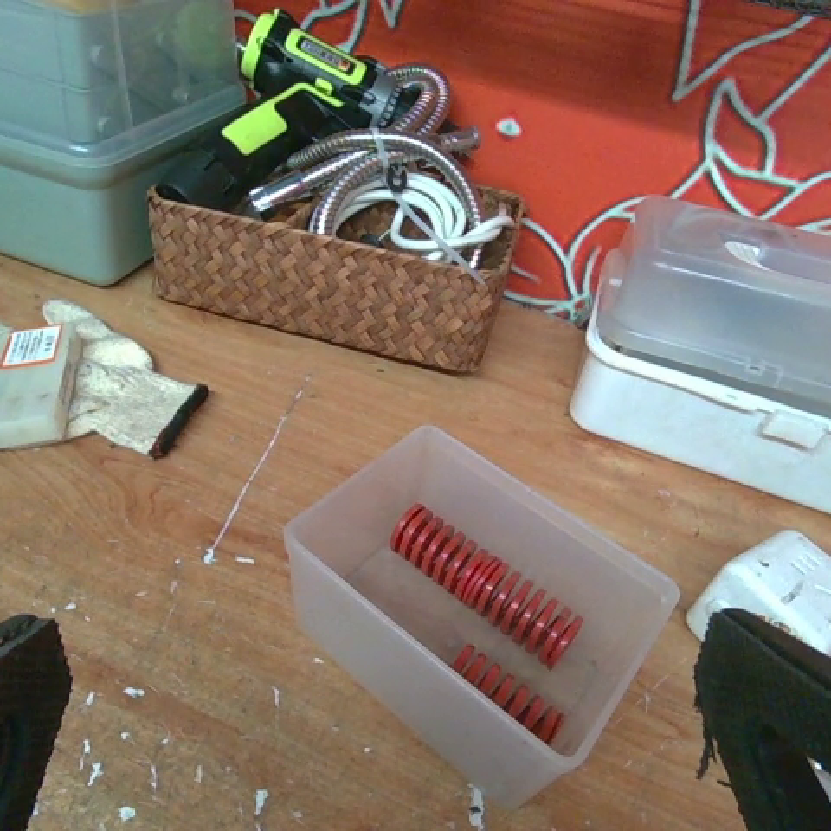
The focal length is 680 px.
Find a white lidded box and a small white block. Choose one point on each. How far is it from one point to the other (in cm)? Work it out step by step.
White lidded box: pixel (760, 373), depth ≈ 40.7 cm
Small white block: pixel (785, 589), depth ≈ 32.0 cm
Difference across the image ≈ 11.6 cm
Depth difference = 40.7 - 32.0 = 8.7 cm
Total distance = √(difference across the image² + depth difference²) = √(11.6² + 8.7²) = 14.5 cm
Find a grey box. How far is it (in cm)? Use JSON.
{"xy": [0, 139], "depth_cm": 45.2}
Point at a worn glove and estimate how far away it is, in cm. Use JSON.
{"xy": [85, 390], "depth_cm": 42.0}
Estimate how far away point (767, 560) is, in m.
0.333
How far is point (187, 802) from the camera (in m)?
0.266
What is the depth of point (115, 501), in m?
0.373
